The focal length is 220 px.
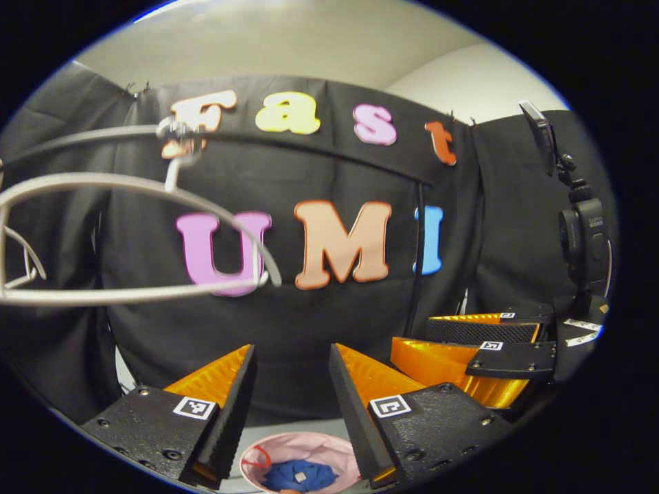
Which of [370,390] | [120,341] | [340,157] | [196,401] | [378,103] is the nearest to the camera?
[196,401]

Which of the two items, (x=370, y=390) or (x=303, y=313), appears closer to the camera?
(x=370, y=390)

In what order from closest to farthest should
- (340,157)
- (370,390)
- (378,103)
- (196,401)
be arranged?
(196,401) → (370,390) → (340,157) → (378,103)

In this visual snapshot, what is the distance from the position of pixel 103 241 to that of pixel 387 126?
3.898ft

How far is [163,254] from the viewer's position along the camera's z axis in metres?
0.538

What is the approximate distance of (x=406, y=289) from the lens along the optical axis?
75.8cm

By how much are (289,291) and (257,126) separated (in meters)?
0.636

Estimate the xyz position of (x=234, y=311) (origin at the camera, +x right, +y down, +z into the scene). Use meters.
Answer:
(-0.288, 0.227, 0.604)

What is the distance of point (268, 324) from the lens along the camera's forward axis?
63.2 centimetres

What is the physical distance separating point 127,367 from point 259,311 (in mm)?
659

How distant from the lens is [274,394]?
25.40 inches

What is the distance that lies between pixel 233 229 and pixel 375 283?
1.674ft

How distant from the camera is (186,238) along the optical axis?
1.820 feet

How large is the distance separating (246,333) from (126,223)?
0.579m

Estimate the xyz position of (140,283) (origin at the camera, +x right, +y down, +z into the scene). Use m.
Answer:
(-0.604, 0.134, 0.506)

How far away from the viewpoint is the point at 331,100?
700mm

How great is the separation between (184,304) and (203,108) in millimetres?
798

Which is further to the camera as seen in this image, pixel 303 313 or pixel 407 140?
pixel 407 140

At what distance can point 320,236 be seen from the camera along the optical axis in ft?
2.109

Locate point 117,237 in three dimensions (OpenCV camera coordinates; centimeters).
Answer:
(-67.7, -4.0, 46.3)

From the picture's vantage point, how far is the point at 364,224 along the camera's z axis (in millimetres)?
692

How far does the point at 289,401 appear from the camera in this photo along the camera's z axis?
671mm
